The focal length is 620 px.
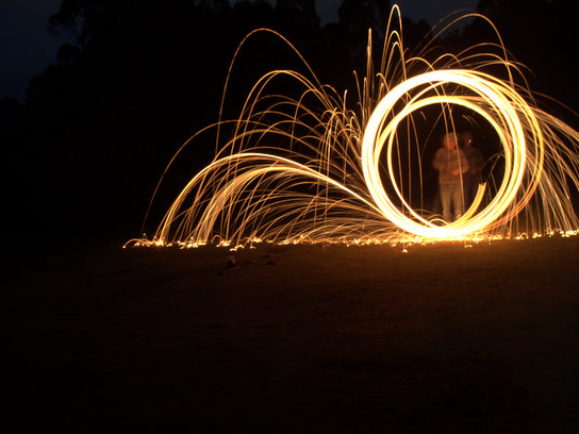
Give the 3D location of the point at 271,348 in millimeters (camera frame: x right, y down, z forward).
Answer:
(-122, 913, 4276)

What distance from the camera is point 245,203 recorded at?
50.5ft

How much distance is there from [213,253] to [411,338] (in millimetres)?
5029

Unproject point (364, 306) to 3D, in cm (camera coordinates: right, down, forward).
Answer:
(63, 76, 517)

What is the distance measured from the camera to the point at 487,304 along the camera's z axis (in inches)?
195

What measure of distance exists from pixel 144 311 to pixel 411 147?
48.1 feet

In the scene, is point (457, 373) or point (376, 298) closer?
point (457, 373)

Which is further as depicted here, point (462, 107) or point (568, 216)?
point (462, 107)

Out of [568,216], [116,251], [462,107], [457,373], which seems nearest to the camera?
[457,373]

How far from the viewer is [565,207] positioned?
12.9 metres

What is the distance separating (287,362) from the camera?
3979mm

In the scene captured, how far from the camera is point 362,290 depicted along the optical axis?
572 cm

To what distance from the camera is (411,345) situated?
13.6 feet

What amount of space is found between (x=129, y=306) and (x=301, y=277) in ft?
5.97

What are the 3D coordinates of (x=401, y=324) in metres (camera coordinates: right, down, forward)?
(0.84, 0.81, 4.60)

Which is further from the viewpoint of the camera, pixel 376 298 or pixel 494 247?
pixel 494 247

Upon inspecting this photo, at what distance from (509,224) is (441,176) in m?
1.63

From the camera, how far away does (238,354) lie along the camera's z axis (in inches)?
165

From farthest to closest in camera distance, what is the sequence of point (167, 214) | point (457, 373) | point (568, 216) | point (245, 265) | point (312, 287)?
1. point (167, 214)
2. point (568, 216)
3. point (245, 265)
4. point (312, 287)
5. point (457, 373)

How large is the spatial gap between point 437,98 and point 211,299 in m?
4.37

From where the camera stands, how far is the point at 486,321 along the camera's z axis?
4.53 meters

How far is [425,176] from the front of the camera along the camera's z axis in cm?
1940

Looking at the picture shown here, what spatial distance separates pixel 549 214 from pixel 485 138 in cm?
774
